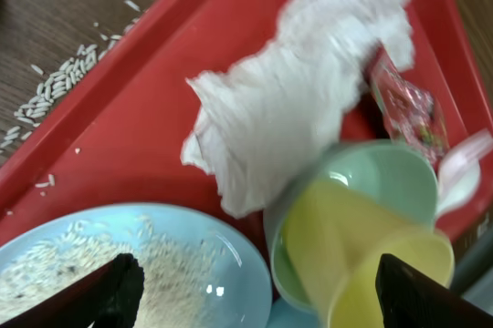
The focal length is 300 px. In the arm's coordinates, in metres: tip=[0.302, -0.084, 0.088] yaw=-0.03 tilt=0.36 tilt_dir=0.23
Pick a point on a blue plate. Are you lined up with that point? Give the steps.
Blue plate: at (236, 291)
Spot straight below the gripper: (204, 167)
Gap right in the picture ≈ 0.017 m
Gap up in the picture ≈ -0.099 m
Picture right, in the arm's axes = (cos(yaw), sin(yaw)) = (cos(-0.03), sin(-0.03)) = (1.000, -0.030)
Picture up, in the arm's axes = (-sin(yaw), cos(yaw)) = (0.030, 1.000)
Move = gap right · picture right + gap up · picture up = 0.017 · (1.000, -0.030) + (-0.099) · (0.030, 1.000) = (0.014, -0.100) m
Target = tip + move = (0.302, -0.084) + (0.014, -0.100) = (0.316, -0.184) m
Length of the move = √(0.014² + (-0.100)²) = 0.101 m
Lined up (within 0.02 m)? 0.101 ≥ 0.02, so no
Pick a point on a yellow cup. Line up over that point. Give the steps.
Yellow cup: at (341, 230)
Spot straight below the gripper: (204, 167)
Gap right in the picture ≈ 0.052 m
Gap up in the picture ≈ -0.014 m
Picture right, in the arm's axes = (cos(yaw), sin(yaw)) = (cos(-0.03), sin(-0.03)) = (1.000, -0.030)
Picture up, in the arm's axes = (-sin(yaw), cos(yaw)) = (0.030, 1.000)
Move = gap right · picture right + gap up · picture up = 0.052 · (1.000, -0.030) + (-0.014) · (0.030, 1.000) = (0.052, -0.016) m
Target = tip + move = (0.302, -0.084) + (0.052, -0.016) = (0.354, -0.100) m
Length of the move = √(0.052² + (-0.016)²) = 0.054 m
Already lined up (within 0.02 m)? 0.054 ≥ 0.02, so no
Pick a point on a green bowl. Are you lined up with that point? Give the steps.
Green bowl: at (382, 169)
Spot straight below the gripper: (204, 167)
Gap right in the picture ≈ 0.122 m
Gap up in the picture ≈ -0.012 m
Picture right, in the arm's axes = (cos(yaw), sin(yaw)) = (cos(-0.03), sin(-0.03)) = (1.000, -0.030)
Picture up, in the arm's axes = (-sin(yaw), cos(yaw)) = (0.030, 1.000)
Move = gap right · picture right + gap up · picture up = 0.122 · (1.000, -0.030) + (-0.012) · (0.030, 1.000) = (0.122, -0.016) m
Target = tip + move = (0.302, -0.084) + (0.122, -0.016) = (0.424, -0.100) m
Length of the move = √(0.122² + (-0.016)²) = 0.123 m
Lined up (within 0.02 m)? 0.123 ≥ 0.02, so no
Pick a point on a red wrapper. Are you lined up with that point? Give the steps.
Red wrapper: at (410, 107)
Spot straight below the gripper: (204, 167)
Gap right in the picture ≈ 0.134 m
Gap up in the picture ≈ 0.032 m
Picture right, in the arm's axes = (cos(yaw), sin(yaw)) = (cos(-0.03), sin(-0.03)) = (1.000, -0.030)
Picture up, in the arm's axes = (-sin(yaw), cos(yaw)) = (0.030, 1.000)
Move = gap right · picture right + gap up · picture up = 0.134 · (1.000, -0.030) + 0.032 · (0.030, 1.000) = (0.135, 0.028) m
Target = tip + move = (0.302, -0.084) + (0.135, 0.028) = (0.437, -0.056) m
Length of the move = √(0.135² + 0.028²) = 0.138 m
Lined up (within 0.02 m)? 0.138 ≥ 0.02, so no
